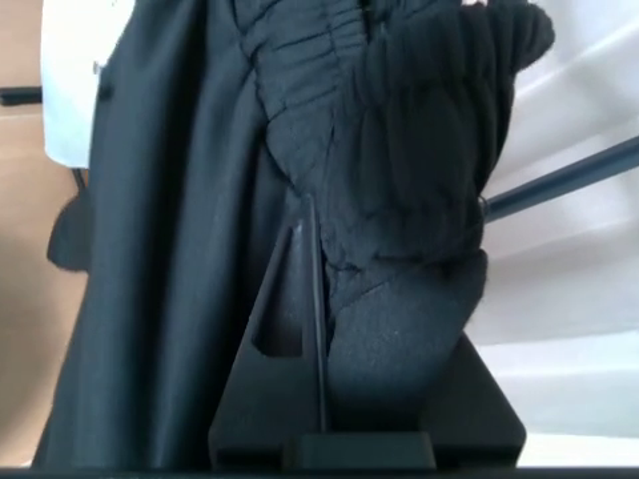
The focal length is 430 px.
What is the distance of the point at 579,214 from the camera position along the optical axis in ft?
2.511

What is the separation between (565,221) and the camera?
78.2cm

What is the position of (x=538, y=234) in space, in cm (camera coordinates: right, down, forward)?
(41.2, -0.9, 81.8)

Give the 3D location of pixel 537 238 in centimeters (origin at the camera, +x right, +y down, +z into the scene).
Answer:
(41.1, -0.1, 82.1)

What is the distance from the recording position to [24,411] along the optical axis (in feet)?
3.204

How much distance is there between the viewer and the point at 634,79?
61.4 centimetres

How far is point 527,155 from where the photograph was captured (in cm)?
71.4

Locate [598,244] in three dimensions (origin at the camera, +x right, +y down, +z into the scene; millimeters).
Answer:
(486, 8, 758)

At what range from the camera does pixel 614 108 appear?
632 millimetres

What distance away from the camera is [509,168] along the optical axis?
2.414ft

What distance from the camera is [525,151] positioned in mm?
715

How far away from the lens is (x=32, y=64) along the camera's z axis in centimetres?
127.2
